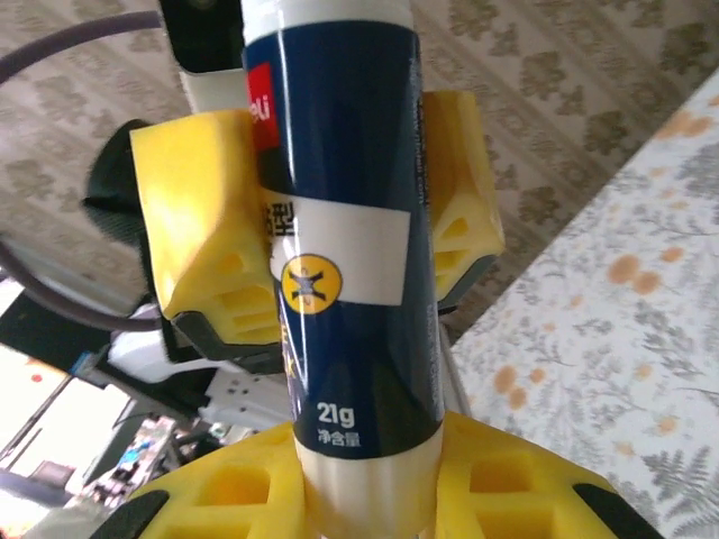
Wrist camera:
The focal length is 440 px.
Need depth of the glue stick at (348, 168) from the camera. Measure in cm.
Around 5.4 centimetres.
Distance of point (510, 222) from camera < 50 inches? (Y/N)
Y.
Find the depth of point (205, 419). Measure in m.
Around 0.455 metres.
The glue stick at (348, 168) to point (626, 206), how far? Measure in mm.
Around 623 millimetres.
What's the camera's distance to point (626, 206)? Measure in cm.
Around 56.8 centimetres.
